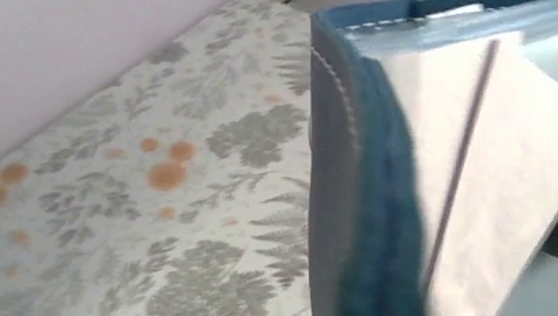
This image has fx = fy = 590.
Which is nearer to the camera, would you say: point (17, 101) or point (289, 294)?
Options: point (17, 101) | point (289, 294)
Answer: point (289, 294)
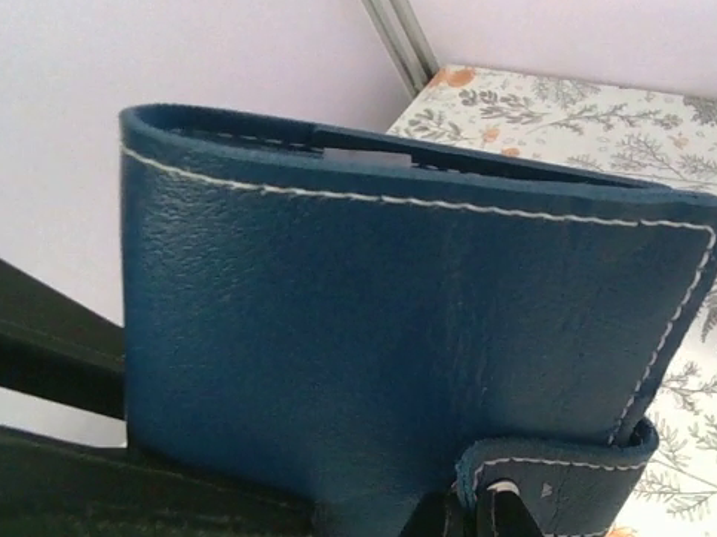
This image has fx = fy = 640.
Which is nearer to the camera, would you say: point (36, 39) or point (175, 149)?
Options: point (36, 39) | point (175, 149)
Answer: point (175, 149)
